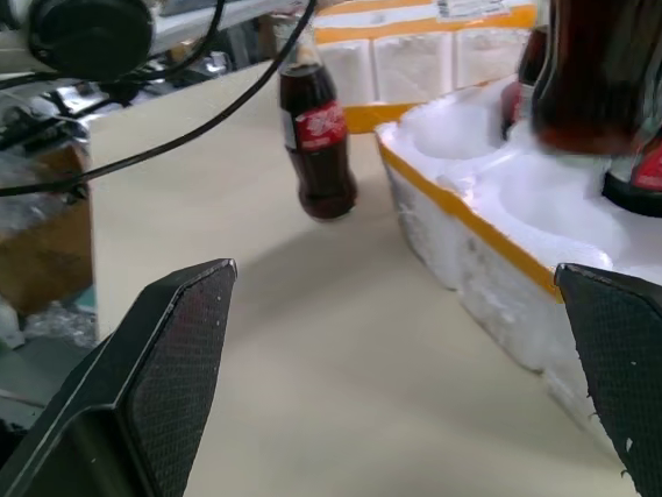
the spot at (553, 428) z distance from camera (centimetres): 25.0
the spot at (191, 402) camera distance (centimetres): 7.4
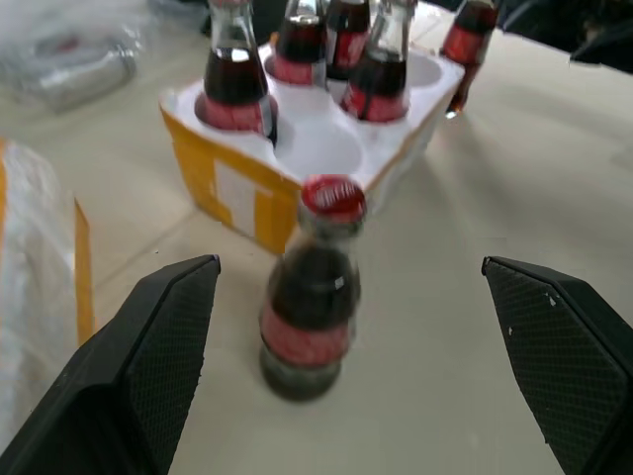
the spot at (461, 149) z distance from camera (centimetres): 47.7
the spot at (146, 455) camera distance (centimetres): 6.3
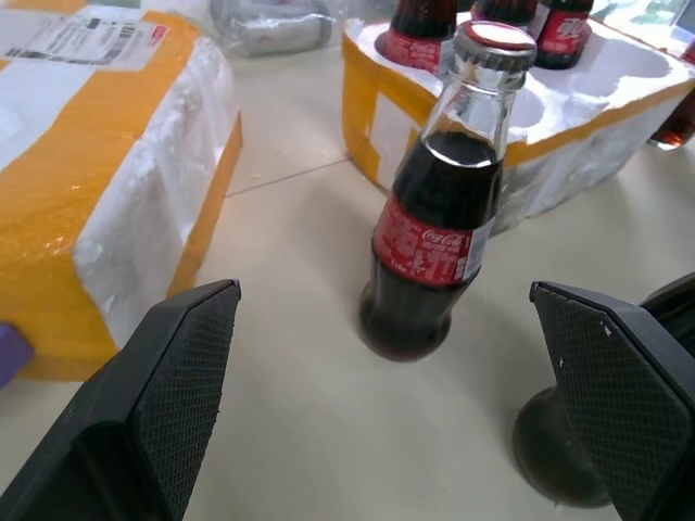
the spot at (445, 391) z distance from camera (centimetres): 24.1
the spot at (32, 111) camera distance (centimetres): 20.5
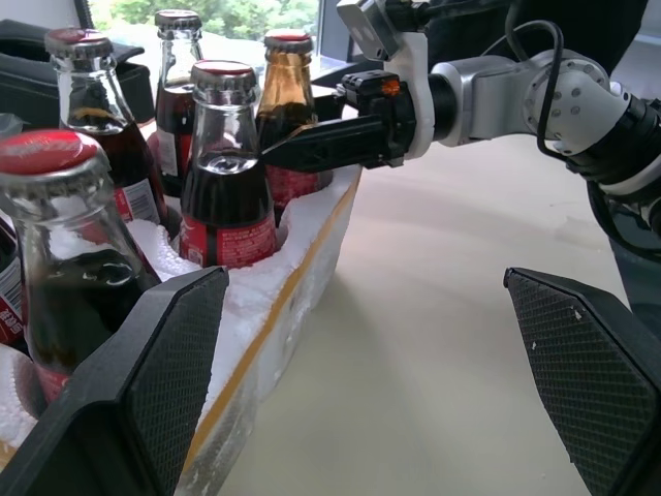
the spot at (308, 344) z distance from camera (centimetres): 29.0
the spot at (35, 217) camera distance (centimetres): 11.7
